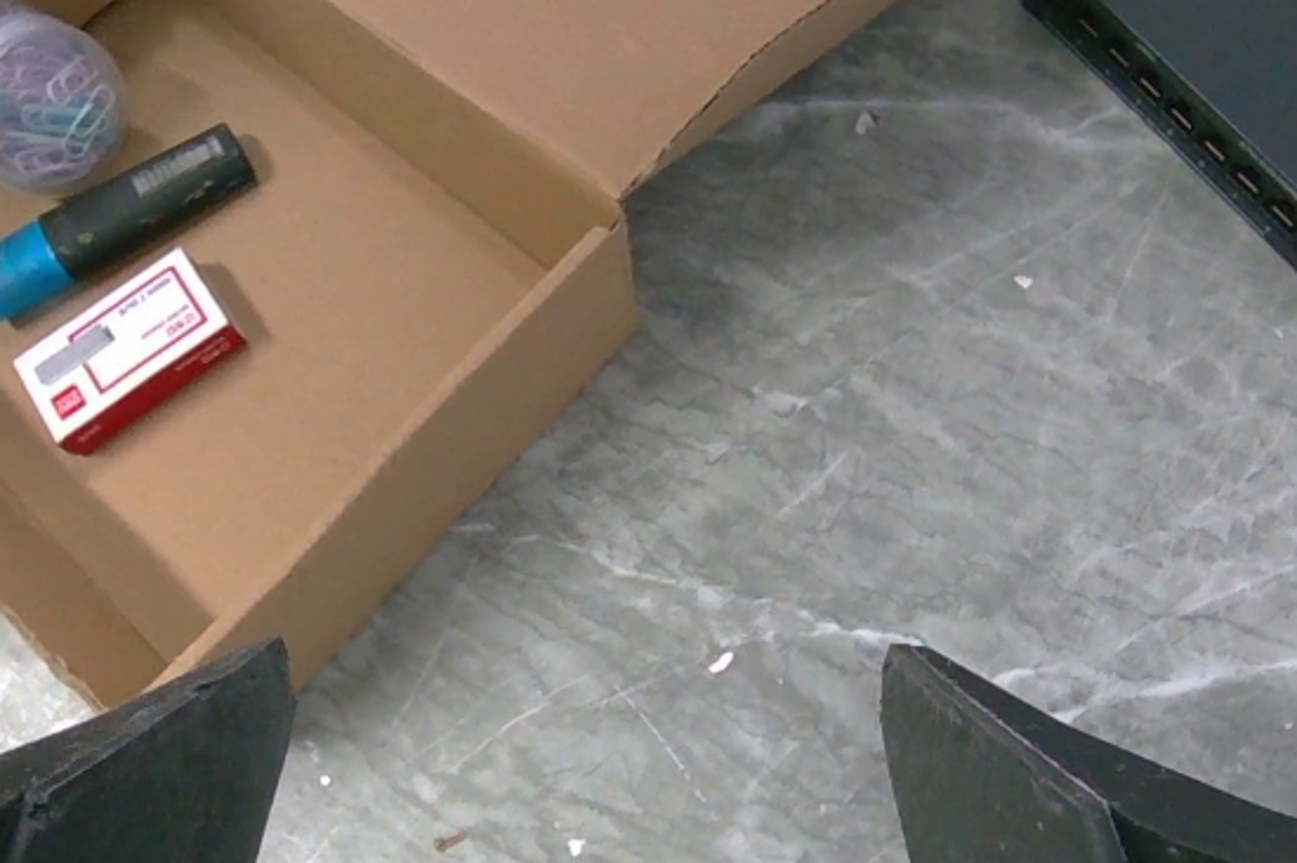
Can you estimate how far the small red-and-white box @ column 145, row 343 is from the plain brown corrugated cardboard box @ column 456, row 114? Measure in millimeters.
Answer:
about 128 mm
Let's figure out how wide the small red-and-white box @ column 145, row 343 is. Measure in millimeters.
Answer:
about 41 mm
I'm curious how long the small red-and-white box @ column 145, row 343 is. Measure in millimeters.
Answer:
about 68 mm
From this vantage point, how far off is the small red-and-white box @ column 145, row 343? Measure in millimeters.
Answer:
about 336 mm
